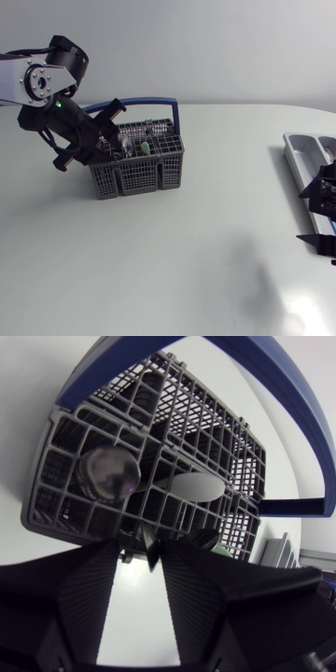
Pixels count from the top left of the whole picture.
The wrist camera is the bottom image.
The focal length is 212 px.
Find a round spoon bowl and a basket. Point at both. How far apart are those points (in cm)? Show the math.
Round spoon bowl: at (111, 474), depth ≈ 9.9 cm
Basket: at (158, 438), depth ≈ 13.3 cm
Gap in the image plane ≈ 3.6 cm
Depth gap = 13.3 - 9.9 = 3.4 cm
Straight-line distance = √(gap in the image plane² + depth gap²) = √(3.6² + 3.4²) = 5.0 cm
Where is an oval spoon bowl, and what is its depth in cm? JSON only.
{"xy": [197, 484], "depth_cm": 12.4}
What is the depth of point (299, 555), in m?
0.717
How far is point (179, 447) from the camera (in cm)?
13.8
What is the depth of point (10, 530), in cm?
18.4
